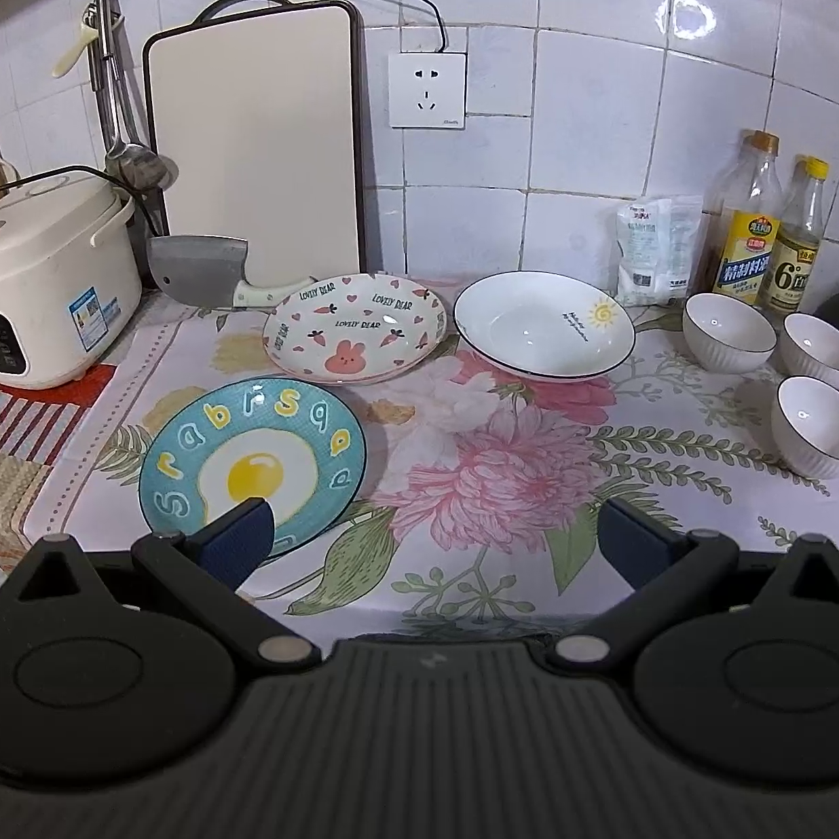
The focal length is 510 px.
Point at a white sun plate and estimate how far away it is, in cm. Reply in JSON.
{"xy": [543, 324], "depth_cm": 59.8}
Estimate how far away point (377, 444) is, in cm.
46.1
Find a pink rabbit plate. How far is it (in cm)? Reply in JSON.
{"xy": [354, 335], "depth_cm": 57.4}
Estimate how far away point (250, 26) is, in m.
0.449
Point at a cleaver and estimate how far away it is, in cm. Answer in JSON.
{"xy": [199, 278], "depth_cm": 62.2}
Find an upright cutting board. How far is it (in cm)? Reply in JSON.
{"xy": [254, 142], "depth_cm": 53.5}
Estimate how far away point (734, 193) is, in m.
0.529
